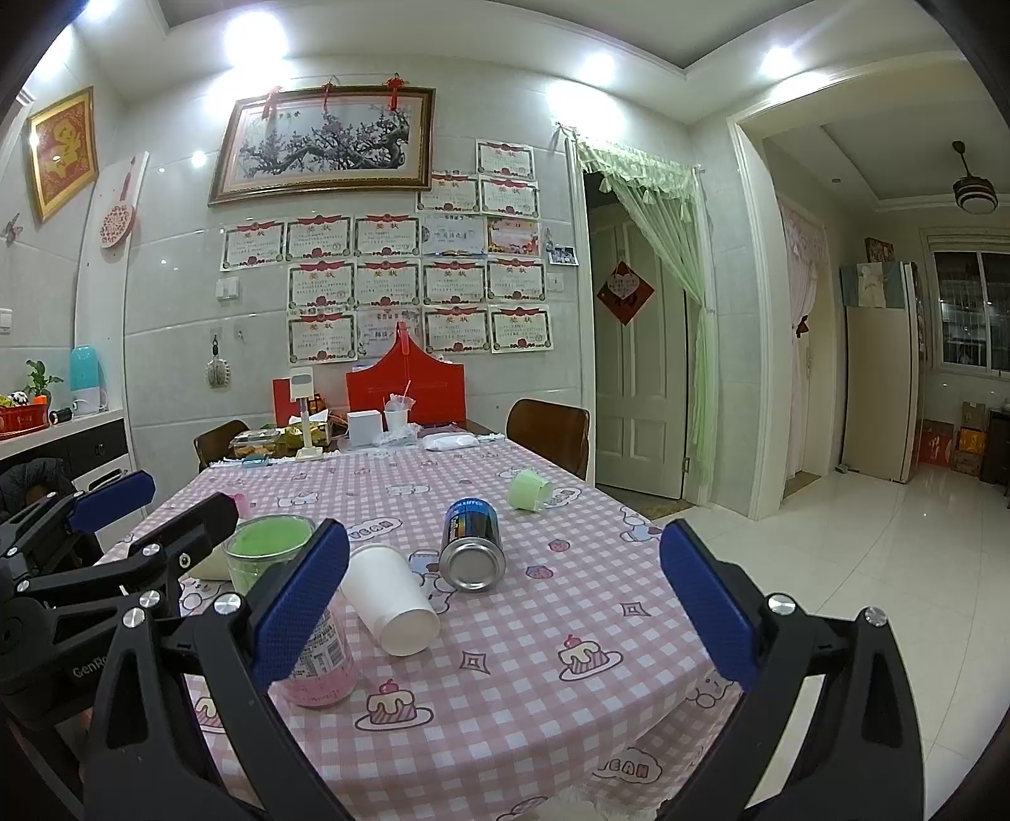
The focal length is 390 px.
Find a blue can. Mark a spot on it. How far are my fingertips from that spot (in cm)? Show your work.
Where the fingertips would meet: pixel (505, 520), depth ≈ 12.9 cm
Blue can: pixel (471, 559), depth ≈ 35.3 cm
Ahead = object depth - fingertip depth = 35.3 - 12.9 = 22.4 cm
Right of the fingertips ≈ -3.0 cm
Down from the fingertips ≈ 10.3 cm
Total distance = sqrt(ahead^2 + right^2 + down^2) = sqrt(22.4^2 + (-3.0)^2 + 10.3^2) = 24.8 cm
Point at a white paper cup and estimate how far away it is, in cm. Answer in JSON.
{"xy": [380, 585], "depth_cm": 28.3}
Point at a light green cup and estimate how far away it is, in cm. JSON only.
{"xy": [261, 542], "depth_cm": 22.0}
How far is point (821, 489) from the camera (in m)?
2.091
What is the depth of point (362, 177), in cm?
130.9
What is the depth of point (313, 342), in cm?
135.5
